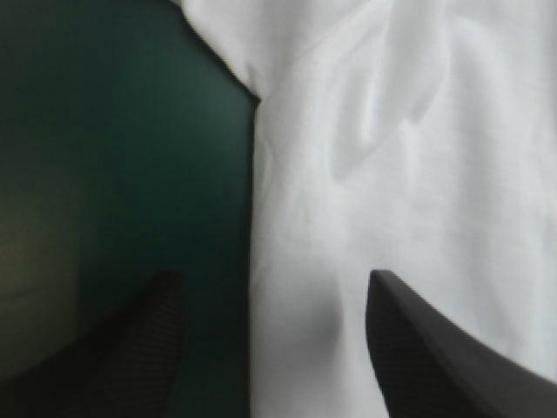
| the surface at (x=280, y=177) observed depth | 0.136 m. |
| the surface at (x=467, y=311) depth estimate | 0.151 m. |
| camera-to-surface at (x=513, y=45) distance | 0.148 m. |
